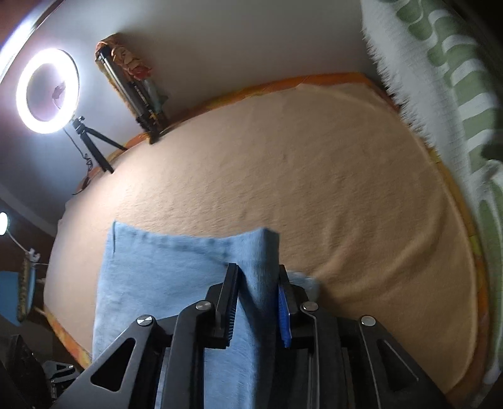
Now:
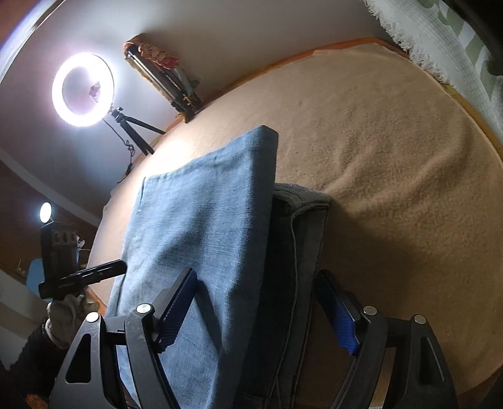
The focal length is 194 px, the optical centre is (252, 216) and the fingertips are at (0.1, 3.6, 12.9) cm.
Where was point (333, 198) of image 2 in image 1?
[321, 283]
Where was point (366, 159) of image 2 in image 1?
[352, 245]
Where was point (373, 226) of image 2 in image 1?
[353, 308]
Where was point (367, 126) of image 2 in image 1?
[355, 203]
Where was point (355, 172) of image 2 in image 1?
[342, 258]
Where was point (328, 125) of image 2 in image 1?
[317, 195]
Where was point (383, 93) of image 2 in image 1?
[372, 160]
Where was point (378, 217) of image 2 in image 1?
[359, 301]
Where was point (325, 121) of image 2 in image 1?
[313, 189]
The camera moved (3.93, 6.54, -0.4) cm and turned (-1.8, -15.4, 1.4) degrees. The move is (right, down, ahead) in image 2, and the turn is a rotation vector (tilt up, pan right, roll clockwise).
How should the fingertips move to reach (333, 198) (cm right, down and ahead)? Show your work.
In image 1: (321, 283)
Lens distortion: too large to triangulate
Depth ≈ 13.9 cm
Right of the camera ≈ 6.2 cm
Down from the camera ≈ -1.4 cm
From the fingertips = (right, down, depth) - fingertips = (6.2, -1.4, 13.9) - (0.1, 3.6, 12.9) = (6.1, -5.0, 1.0) cm
Between the fingers? no
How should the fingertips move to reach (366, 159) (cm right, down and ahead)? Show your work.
In image 1: (352, 245)
Lens distortion: too large to triangulate
Depth ≈ 13.6 cm
Right of the camera ≈ 9.5 cm
Down from the camera ≈ -4.6 cm
From the fingertips = (right, down, depth) - fingertips = (9.5, -4.6, 13.6) - (0.1, 3.6, 12.9) = (9.4, -8.2, 0.7) cm
Between the fingers? no
